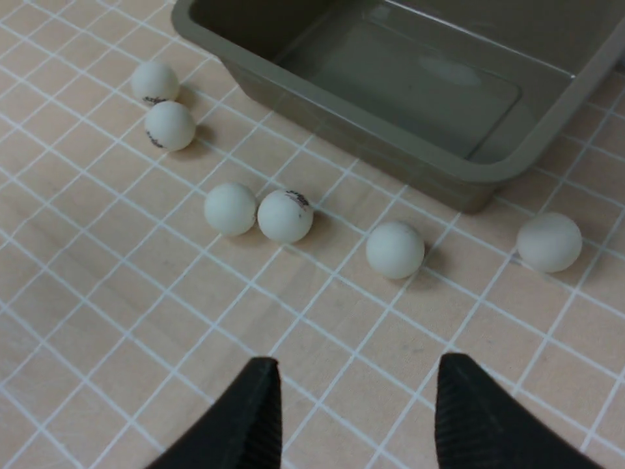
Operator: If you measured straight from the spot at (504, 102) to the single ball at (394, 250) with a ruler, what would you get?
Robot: 18.8 centimetres
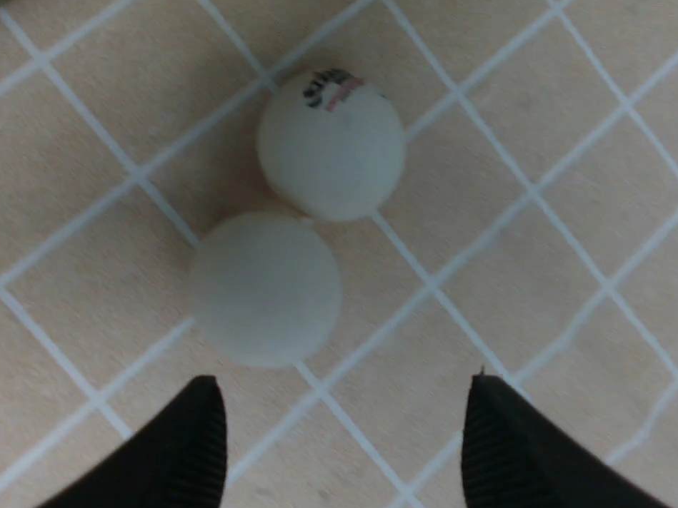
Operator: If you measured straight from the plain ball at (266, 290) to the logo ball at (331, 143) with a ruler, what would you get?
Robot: 4.0 centimetres
